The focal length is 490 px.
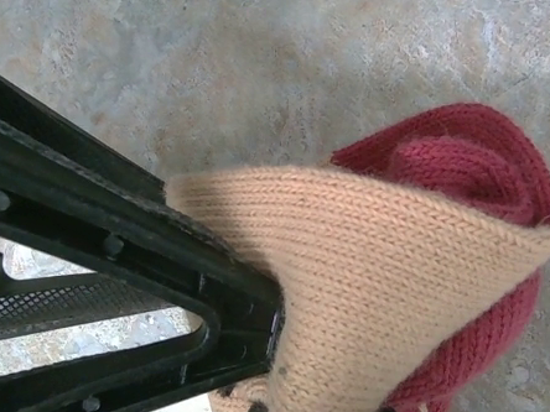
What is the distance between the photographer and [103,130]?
161 millimetres

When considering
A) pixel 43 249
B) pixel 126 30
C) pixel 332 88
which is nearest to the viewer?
pixel 43 249

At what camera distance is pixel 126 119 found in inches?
6.17

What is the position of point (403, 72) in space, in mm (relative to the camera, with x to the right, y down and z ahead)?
(31, -33, 119)

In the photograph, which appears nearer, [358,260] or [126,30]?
[358,260]

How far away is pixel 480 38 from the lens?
111mm

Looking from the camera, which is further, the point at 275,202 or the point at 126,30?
the point at 126,30

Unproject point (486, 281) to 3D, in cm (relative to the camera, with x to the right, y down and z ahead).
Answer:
(3.1, 1.1, 6.8)

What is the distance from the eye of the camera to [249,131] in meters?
0.137

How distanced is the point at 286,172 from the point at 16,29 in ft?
0.505

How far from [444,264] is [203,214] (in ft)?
0.134

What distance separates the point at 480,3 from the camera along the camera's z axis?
4.39 inches

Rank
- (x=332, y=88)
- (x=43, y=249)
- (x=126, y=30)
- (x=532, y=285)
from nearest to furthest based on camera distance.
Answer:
(x=43, y=249) → (x=532, y=285) → (x=332, y=88) → (x=126, y=30)

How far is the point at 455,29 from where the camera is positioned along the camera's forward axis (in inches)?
4.48

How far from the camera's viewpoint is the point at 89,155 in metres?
0.111

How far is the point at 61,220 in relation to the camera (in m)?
0.066

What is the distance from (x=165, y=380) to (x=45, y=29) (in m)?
0.146

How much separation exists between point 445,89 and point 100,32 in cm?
11.2

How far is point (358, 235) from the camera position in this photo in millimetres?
67

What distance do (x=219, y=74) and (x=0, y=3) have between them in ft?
0.333

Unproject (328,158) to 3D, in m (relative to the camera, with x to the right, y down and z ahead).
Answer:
(0.014, -0.012, 0.122)

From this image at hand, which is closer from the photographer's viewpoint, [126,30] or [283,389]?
[283,389]
